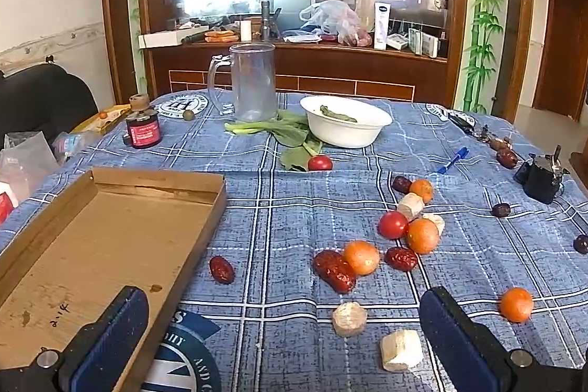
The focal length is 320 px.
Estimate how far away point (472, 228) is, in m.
0.334
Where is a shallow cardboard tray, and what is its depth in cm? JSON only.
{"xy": [24, 271], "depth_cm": 26.2}
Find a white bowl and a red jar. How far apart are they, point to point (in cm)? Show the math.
White bowl: at (346, 127), depth ~ 46.3 cm
Red jar: at (143, 130), depth ~ 50.2 cm
Gap across the image ~ 33.1 cm
Depth gap = 50.2 - 46.3 = 3.9 cm
Total distance = sqrt(gap across the image**2 + depth gap**2) = sqrt(33.1**2 + 3.9**2) = 33.3 cm
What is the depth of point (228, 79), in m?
1.151
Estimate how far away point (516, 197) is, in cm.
38.0
